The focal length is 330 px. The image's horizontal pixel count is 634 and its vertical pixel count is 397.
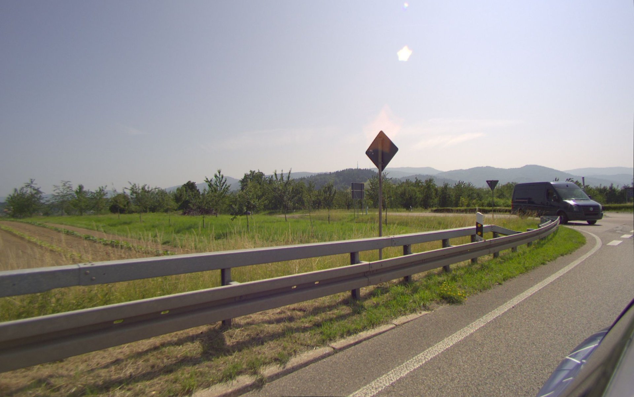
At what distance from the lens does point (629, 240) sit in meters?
11.2

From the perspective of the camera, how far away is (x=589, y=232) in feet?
46.0

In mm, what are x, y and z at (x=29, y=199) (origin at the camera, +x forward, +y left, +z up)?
(66250, 57215, -868)

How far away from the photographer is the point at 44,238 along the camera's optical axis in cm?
2189

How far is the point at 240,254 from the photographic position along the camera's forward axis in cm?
1514

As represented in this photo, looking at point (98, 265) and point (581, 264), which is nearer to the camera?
point (581, 264)

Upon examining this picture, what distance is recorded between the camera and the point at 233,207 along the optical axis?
75.2 feet

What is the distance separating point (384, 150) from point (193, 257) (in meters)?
10.7

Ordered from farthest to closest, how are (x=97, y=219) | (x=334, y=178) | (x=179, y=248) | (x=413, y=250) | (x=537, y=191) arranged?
(x=97, y=219)
(x=334, y=178)
(x=537, y=191)
(x=179, y=248)
(x=413, y=250)

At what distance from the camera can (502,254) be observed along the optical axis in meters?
8.07

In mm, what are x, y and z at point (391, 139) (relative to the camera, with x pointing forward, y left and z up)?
(6579, -1571, 1069)

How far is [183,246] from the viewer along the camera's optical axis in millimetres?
18648

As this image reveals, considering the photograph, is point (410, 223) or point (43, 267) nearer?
point (43, 267)

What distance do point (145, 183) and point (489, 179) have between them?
32.0 meters

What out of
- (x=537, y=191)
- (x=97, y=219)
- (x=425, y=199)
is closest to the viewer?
(x=537, y=191)

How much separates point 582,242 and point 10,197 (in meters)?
98.6

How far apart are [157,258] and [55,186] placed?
53.3 metres

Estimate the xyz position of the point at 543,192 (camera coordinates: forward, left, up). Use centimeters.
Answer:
(2128, -1499, 16)

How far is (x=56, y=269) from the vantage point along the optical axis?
39.5 ft

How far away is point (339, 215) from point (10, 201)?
80199mm

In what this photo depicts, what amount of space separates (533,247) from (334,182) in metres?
20.6

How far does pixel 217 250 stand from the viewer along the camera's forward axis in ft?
54.4

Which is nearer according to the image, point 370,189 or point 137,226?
point 137,226
